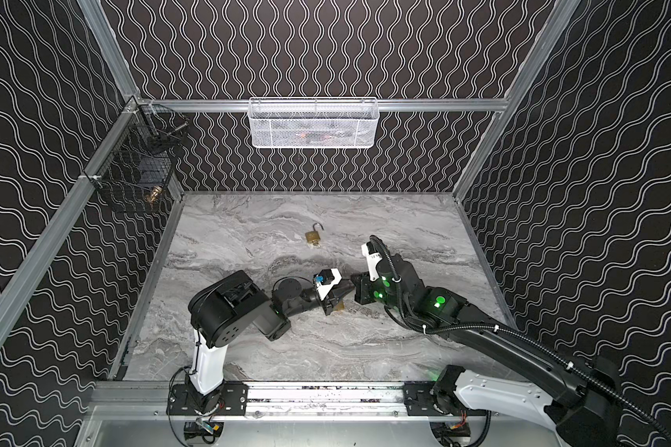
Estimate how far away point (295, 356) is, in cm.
83.2
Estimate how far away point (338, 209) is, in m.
1.18
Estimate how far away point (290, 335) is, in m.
0.87
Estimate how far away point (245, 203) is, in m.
1.20
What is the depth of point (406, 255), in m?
1.04
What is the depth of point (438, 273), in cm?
99.4
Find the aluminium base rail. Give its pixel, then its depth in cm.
(269, 404), 75.9 cm
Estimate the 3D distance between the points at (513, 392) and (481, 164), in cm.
84.3
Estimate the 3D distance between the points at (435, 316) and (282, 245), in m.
0.64
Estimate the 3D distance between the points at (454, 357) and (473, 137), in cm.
75.6
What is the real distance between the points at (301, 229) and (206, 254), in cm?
35.8
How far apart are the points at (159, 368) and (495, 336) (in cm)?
81.1
